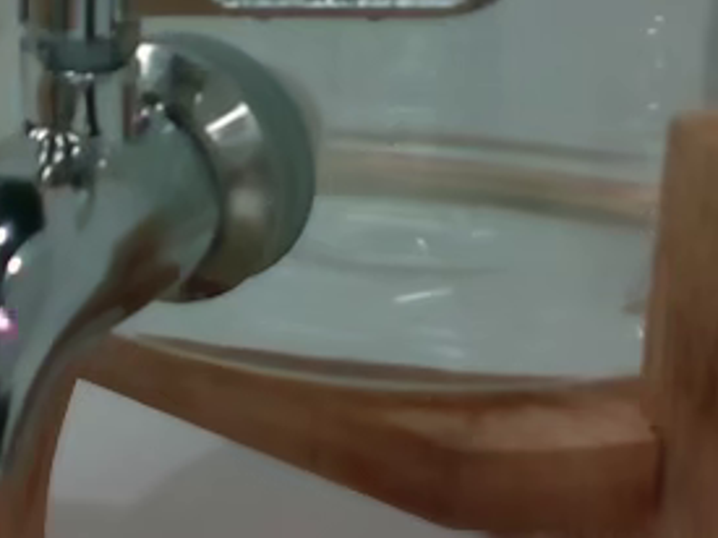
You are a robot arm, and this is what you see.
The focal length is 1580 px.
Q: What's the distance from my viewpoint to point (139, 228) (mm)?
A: 181 mm
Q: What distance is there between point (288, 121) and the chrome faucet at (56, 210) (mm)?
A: 37 mm
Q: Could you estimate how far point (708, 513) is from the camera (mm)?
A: 200 mm
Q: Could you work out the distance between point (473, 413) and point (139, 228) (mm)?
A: 54 mm
